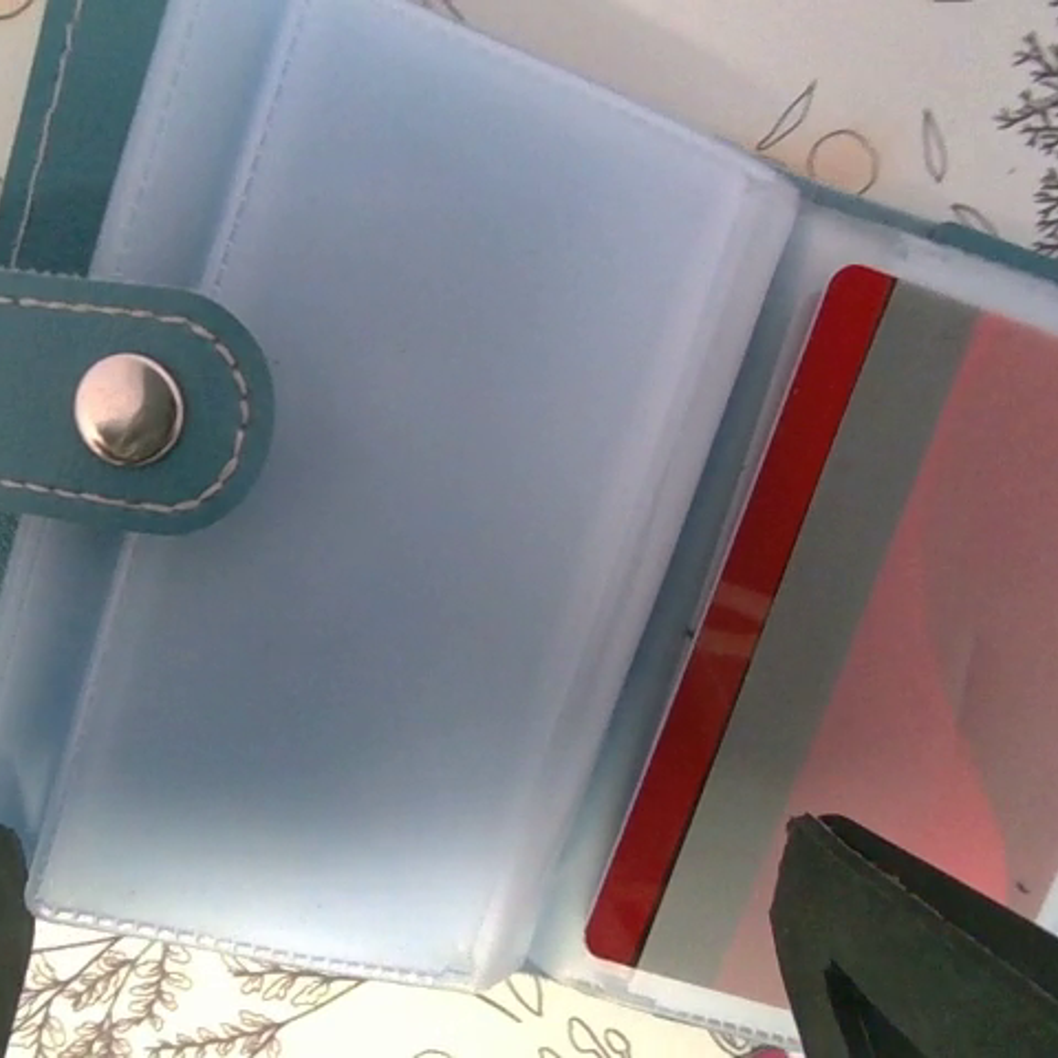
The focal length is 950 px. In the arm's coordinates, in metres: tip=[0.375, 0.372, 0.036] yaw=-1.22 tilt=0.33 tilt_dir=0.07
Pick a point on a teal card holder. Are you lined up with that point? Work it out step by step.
Teal card holder: at (294, 651)
Going straight down, the gripper lands at: (407, 850)
Offset right in the picture ~ -0.012 m
Offset up in the picture ~ 0.023 m
Picture right, in the arm's axes = (cos(yaw), sin(yaw)) = (cos(-1.22), sin(-1.22)) = (0.344, -0.939)
Picture up, in the arm's axes = (-sin(yaw), cos(yaw)) = (0.939, 0.344)
Move = offset right * picture right + offset up * picture up = -0.012 * (0.344, -0.939) + 0.023 * (0.939, 0.344) = (0.017, 0.019) m
Goal = tip + move = (0.375, 0.372) + (0.017, 0.019) = (0.392, 0.391) m
Length of the move = sqrt(0.017**2 + 0.019**2) = 0.025 m
Lined up (within 0.02 m)? 0.025 >= 0.02, so no
